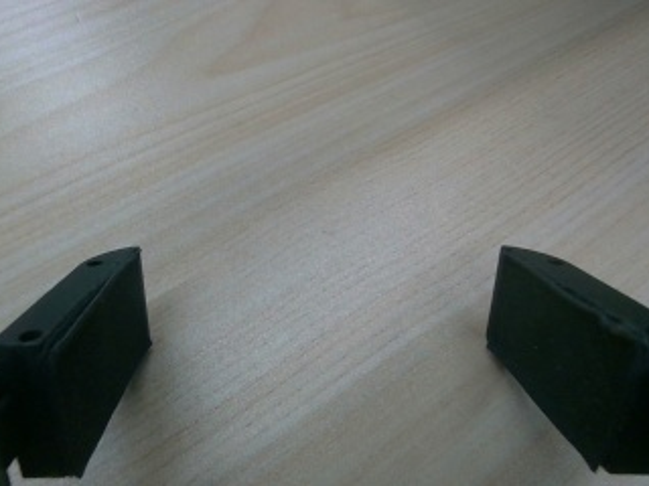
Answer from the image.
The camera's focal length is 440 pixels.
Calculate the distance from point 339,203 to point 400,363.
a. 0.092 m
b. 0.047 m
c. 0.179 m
b
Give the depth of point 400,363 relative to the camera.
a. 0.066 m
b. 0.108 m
b
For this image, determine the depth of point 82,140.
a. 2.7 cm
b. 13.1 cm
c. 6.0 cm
b
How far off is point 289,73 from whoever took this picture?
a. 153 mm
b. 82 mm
a
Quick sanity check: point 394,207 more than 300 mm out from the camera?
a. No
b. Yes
a
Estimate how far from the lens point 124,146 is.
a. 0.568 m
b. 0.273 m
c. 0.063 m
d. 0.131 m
d
